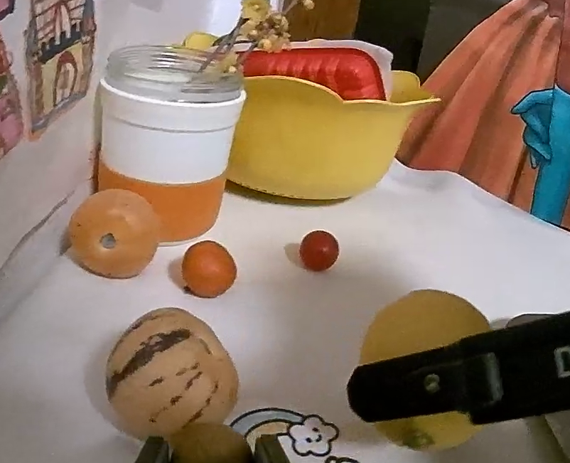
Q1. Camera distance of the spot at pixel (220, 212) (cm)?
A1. Approximately 36.7 cm.

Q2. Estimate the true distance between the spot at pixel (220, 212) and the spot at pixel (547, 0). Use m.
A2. About 0.626 m.

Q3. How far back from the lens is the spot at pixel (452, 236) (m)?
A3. It's 0.418 m away.

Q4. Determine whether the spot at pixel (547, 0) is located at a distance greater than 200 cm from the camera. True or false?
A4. false

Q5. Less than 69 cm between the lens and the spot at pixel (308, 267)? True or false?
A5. true

